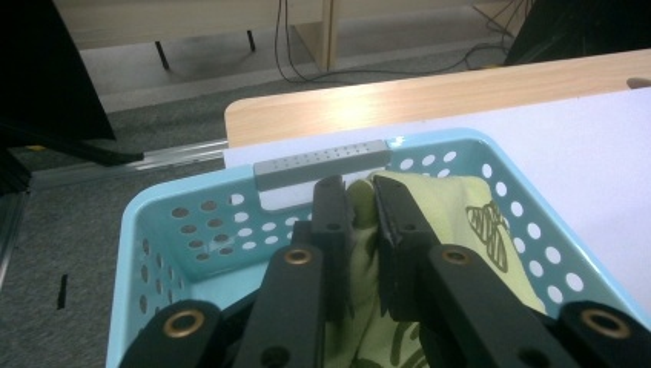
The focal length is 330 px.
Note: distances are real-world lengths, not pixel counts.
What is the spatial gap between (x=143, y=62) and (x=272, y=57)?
1.902ft

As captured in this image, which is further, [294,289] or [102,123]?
[102,123]

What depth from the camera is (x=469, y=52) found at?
5.685ft

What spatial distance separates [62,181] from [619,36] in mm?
2002

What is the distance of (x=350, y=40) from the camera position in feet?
5.671

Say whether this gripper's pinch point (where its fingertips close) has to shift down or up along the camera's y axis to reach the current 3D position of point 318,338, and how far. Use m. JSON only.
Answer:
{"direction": "down", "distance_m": 0.017}

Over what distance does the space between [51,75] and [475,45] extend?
1.833 m

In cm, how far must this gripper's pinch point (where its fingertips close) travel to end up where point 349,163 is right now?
8.3

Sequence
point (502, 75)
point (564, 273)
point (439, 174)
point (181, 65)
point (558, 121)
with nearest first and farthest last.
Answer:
point (564, 273) < point (439, 174) < point (558, 121) < point (502, 75) < point (181, 65)

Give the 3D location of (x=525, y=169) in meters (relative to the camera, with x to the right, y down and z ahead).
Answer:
(0.185, -0.014, 0.307)

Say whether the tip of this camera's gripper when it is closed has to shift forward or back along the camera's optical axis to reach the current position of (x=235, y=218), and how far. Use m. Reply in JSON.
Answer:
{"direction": "forward", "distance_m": 0.083}

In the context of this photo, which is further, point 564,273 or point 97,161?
point 97,161

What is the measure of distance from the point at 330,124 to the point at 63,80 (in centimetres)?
88.4

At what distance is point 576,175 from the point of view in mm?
306

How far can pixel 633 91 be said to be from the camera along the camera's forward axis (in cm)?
39.8

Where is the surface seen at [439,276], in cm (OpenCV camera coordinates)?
(2.2, 1.8, 6.5)

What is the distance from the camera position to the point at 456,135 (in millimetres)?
207

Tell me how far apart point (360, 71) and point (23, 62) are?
1.197 m

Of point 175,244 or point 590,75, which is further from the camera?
point 590,75

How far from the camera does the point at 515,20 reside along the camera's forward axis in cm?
185.5

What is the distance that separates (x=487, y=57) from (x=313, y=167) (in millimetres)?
1864

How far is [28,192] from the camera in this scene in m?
1.046

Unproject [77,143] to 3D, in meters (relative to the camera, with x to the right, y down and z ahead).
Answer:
(-0.764, -0.125, 1.016)

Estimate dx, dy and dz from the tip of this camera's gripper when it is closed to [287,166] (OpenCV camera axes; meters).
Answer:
(-0.030, -0.017, 0.071)

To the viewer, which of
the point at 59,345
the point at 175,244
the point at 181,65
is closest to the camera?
the point at 175,244

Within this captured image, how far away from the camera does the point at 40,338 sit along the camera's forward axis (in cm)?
80.2

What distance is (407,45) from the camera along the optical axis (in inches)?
68.46
